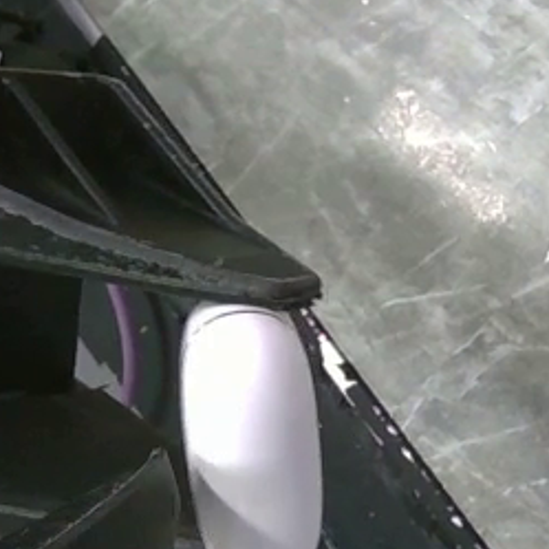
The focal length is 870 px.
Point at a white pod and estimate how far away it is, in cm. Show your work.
Pixel: (245, 373)
Edge pixels: (185, 451), (319, 438)
Size in pixels = sqrt((319 - 185)**2 + (451 - 438)**2) = 135 px
True size ~ 2.3 cm
Depth = focal length * true size / size in pixels = 870 * 2.3 / 135 = 14.8 cm
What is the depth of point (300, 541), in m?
0.157
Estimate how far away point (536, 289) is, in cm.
36.4
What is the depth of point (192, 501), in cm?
15.9
